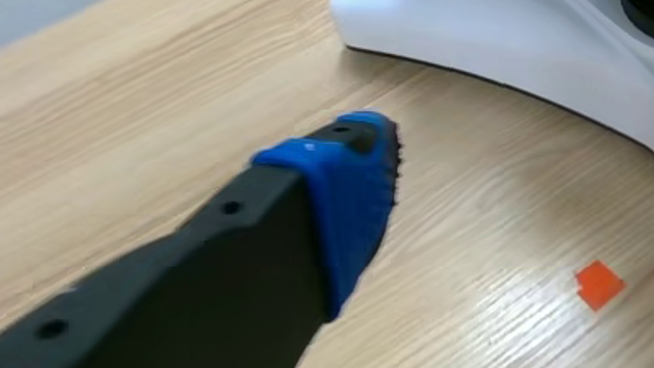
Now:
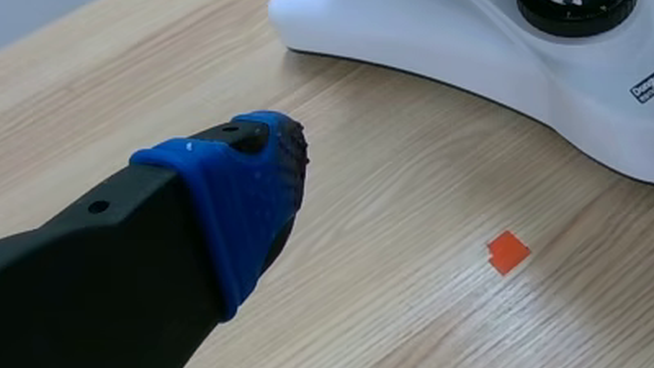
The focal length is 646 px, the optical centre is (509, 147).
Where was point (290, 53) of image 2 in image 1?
[347, 51]
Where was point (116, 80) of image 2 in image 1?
[156, 73]
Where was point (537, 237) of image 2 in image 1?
[632, 270]
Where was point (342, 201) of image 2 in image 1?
[408, 218]
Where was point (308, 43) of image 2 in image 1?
[369, 41]
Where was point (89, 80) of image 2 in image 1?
[125, 72]
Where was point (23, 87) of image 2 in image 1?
[54, 76]
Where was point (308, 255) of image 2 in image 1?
[369, 278]
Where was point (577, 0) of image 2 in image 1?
out of view
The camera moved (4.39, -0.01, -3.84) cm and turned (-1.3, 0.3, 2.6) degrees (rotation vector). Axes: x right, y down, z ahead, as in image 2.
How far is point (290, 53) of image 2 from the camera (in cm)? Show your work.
Same point in image 1: (347, 51)
Lens distortion: small
With the camera's turn undone = (347, 51) rotated by (1.3, -0.3, -2.6) degrees = (338, 43)
Parallax in x = 338 - 290 = 48 px
Pixels from centre = 338 - 509 = -171 px
Depth = (focal length * move right - pixels from centre * move ahead) / parallax = (646 * 4.39 - (-171) * (-3.84)) / 48 = (2835.94 - 656.64) / 48 = 2179.3 / 48 = 45.4 cm
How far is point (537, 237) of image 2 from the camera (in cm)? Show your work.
Same point in image 1: (632, 270)
Lens distortion: small
With the camera's turn undone = (632, 270) rotated by (1.3, -0.3, -2.6) degrees = (633, 249)
Parallax in x = 633 - 537 = 96 px
Pixels from centre = 633 - 509 = 124 px
Depth = (focal length * move right - pixels from centre * move ahead) / parallax = (646 * 4.39 - 124 * (-3.84)) / 96 = (2835.94 - (-476.16)) / 96 = 3312.1 / 96 = 34.5 cm
